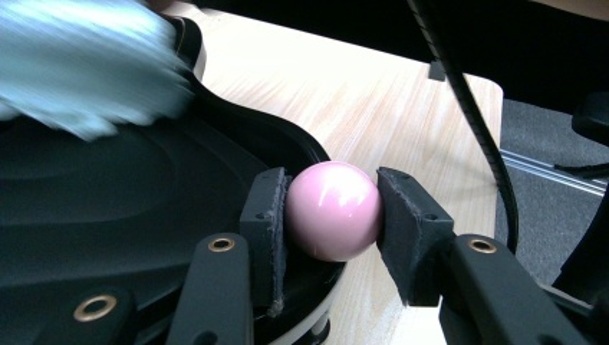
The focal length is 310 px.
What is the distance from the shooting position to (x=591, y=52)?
1.144m

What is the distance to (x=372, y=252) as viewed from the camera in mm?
236

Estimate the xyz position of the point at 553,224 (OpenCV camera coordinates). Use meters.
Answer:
(0.847, 0.177, 1.051)

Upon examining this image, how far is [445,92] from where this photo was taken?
389 mm

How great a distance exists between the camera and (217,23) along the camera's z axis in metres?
0.491

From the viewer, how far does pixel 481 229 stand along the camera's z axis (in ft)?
0.837

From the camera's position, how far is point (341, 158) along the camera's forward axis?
30.1cm

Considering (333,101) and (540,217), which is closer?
(333,101)

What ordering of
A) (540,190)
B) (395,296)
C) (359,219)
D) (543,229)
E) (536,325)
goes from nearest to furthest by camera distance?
(536,325) < (359,219) < (395,296) < (543,229) < (540,190)

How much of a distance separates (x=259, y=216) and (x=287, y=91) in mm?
315

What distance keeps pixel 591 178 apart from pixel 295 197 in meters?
1.563

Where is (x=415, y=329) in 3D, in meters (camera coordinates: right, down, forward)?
(0.072, 0.101, 0.200)

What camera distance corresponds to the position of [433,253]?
2.92 inches

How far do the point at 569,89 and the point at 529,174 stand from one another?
42.0 centimetres

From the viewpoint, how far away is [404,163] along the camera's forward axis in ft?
0.988

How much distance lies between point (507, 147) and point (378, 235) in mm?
1467

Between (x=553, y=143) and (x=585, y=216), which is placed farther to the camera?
(x=553, y=143)

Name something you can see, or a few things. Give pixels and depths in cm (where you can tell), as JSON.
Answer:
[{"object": "cloth", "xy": [79, 65]}, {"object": "pink ball knob", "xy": [333, 210], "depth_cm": 9.0}]
